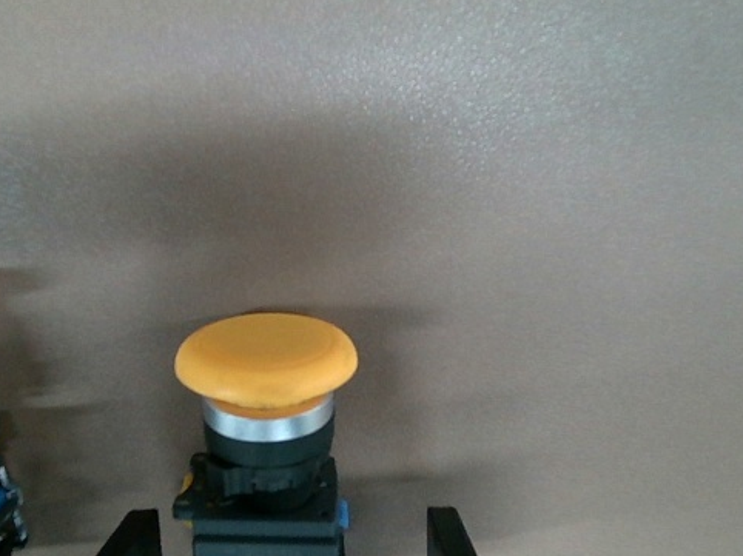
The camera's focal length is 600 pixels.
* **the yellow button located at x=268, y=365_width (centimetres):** 3.9
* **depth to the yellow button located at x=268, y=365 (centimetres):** 12.4
